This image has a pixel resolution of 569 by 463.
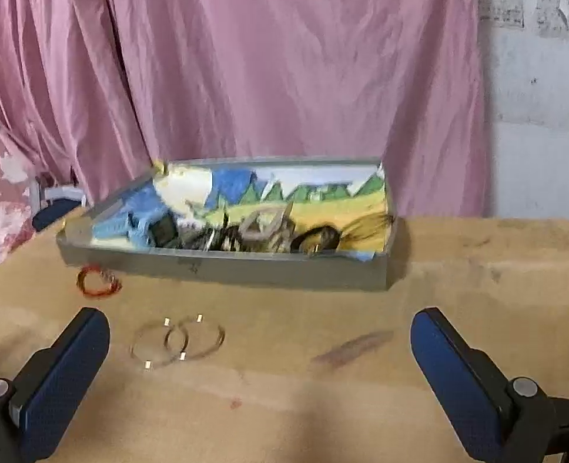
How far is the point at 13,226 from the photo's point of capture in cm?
116.3

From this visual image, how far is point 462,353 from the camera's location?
0.080m

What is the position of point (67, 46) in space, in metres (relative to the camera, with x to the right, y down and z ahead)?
(-0.588, -0.500, 0.759)

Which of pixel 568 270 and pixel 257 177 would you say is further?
pixel 257 177

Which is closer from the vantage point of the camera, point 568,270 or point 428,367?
point 428,367

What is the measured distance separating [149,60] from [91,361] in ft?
3.040

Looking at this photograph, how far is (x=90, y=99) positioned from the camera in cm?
82.0

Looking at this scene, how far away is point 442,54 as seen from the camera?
70.7 centimetres

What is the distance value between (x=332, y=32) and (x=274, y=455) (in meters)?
0.819

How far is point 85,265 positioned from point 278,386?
0.846 ft

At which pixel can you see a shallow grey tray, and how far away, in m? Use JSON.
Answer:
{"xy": [230, 268], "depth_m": 0.298}

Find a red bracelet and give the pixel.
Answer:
(98, 280)

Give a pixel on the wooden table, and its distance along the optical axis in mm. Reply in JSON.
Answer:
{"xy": [295, 415], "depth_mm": 192}

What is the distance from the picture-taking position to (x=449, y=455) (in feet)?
0.495

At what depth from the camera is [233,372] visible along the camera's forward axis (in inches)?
8.84

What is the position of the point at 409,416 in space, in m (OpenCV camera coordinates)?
(0.073, 0.106, 0.180)

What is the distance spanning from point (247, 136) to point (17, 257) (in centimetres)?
69.5

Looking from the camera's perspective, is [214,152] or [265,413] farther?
[214,152]

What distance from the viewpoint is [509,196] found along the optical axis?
86.8 cm

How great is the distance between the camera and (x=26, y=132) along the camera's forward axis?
1075 mm
